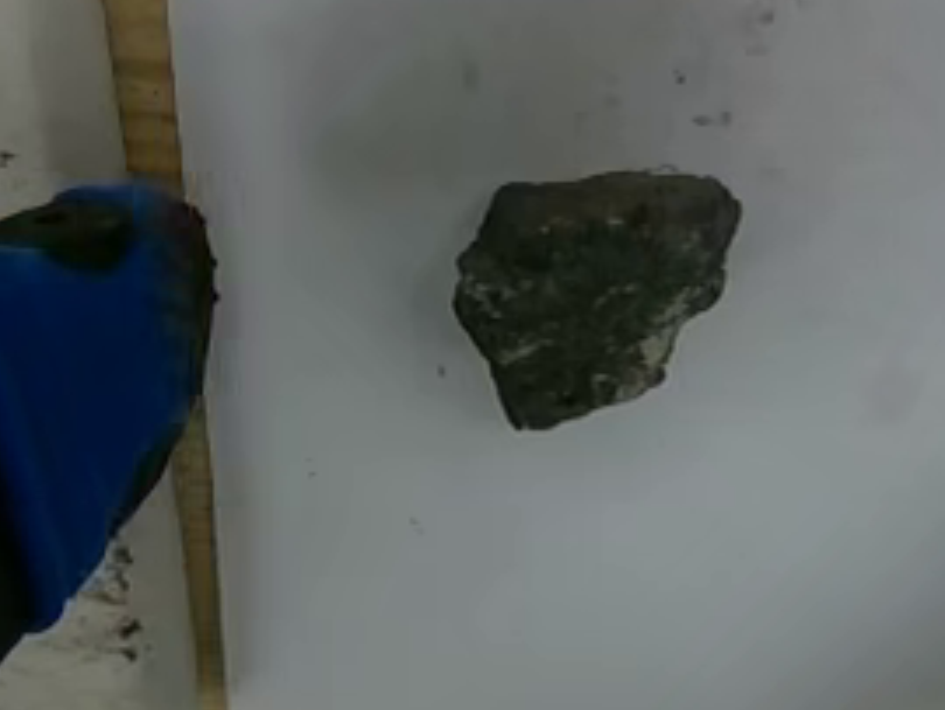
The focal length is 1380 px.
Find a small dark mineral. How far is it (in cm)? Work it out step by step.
Position in the image: (586, 278)
Edges: (456, 300), (715, 300)
Size in the image = 715 − 456 = 259 px
Real size ≈ 2.1 cm
Depth = focal length × real size / size in the image = 1380 × 2.1 / 259 = 11.2 cm
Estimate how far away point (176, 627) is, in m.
0.140
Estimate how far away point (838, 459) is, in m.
0.135
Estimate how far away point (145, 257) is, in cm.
10.0
